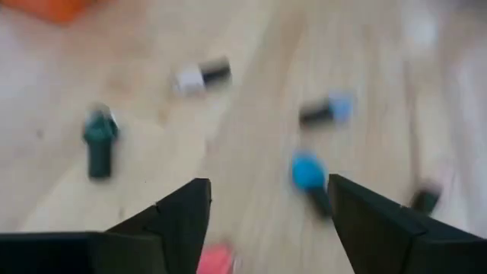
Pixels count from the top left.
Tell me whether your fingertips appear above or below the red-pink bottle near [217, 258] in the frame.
above
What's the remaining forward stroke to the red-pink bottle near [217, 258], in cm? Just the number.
3.9
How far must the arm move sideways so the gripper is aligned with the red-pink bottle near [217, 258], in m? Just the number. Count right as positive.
-0.031
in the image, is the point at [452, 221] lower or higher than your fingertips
lower
